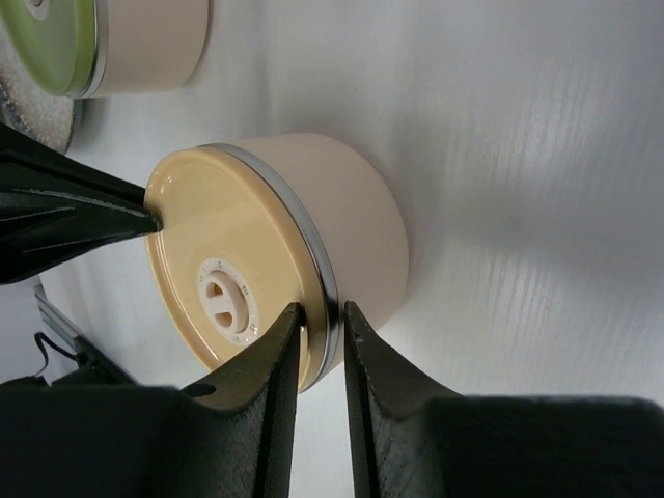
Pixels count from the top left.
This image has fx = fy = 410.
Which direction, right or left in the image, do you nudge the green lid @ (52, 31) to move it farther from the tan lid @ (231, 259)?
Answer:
left
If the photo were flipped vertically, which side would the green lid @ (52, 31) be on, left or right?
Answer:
left
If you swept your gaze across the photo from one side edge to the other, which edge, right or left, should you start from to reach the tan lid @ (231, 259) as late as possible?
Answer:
right
